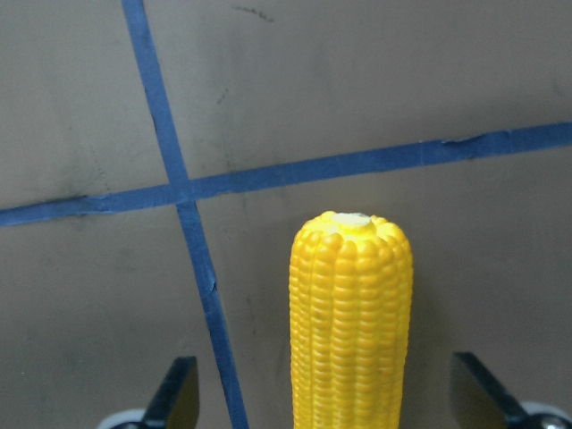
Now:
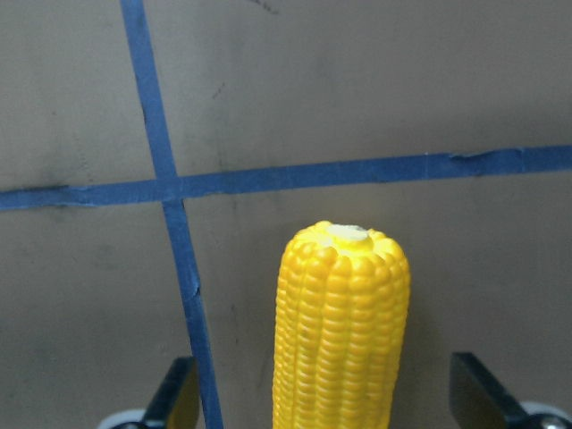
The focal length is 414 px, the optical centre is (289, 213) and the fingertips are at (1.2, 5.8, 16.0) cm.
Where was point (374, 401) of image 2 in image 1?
[387, 375]
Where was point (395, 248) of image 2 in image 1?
[396, 231]
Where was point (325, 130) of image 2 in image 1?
[324, 127]
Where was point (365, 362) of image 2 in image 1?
[375, 338]
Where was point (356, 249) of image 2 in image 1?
[360, 234]
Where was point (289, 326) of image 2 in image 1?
[302, 310]
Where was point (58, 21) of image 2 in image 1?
[70, 42]
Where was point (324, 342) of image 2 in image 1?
[336, 321]
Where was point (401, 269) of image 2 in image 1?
[403, 250]
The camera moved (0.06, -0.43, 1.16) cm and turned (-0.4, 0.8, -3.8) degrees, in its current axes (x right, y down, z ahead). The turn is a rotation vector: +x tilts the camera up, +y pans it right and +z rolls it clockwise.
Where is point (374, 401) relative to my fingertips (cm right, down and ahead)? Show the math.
Same point in image 1: (387, 375)
Lens distortion: small
Without the rotation = (387, 375) rotated by (0.4, -0.8, 3.8) degrees = (370, 377)
Parallax in y = 377 - 401 = -24 px
Pixels from centre = 377 - 213 = 164 px
Depth = (focal length * move down - pixels from centre * move ahead) / parallax = (414 * (-0.43) - 164 * 1.16) / (-24) = (-178.02 - 190.24) / (-24) = -368.26 / (-24) = 15.3 cm
Right of the camera = (x - centre x) * depth / focal length = (374 - 289) * 15.3 / 414 = 3.1 cm
Down from the camera = (y - centre y) * depth / focal length = (401 - 213) * 15.3 / 414 = 6.9 cm
Offset = (right, down, depth) - fingertips = (3.1, 6.9, 15.3) - (1.2, 5.8, 16.0) = (1.9, 1.1, -0.7) cm
If I closed now, would that point be between the fingertips? maybe
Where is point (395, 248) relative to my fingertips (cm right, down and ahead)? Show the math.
Same point in image 1: (396, 231)
Lens distortion: small
Without the rotation = (396, 231) rotated by (0.4, -0.8, 3.8) degrees = (388, 235)
Parallax in y = 235 - 248 = -13 px
Pixels from centre = 235 - 213 = 22 px
Depth = (focal length * move down - pixels from centre * move ahead) / parallax = (414 * (-0.43) - 22 * 1.16) / (-13) = (-178.02 - 25.52) / (-13) = -203.54 / (-13) = 15.7 cm
Right of the camera = (x - centre x) * depth / focal length = (395 - 289) * 15.7 / 414 = 4.0 cm
Down from the camera = (y - centre y) * depth / focal length = (248 - 213) * 15.7 / 414 = 1.3 cm
Offset = (right, down, depth) - fingertips = (4.0, 1.3, 15.7) - (1.2, 5.8, 16.0) = (2.8, -4.5, -0.3) cm
If I closed now, would that point be between the fingertips? no
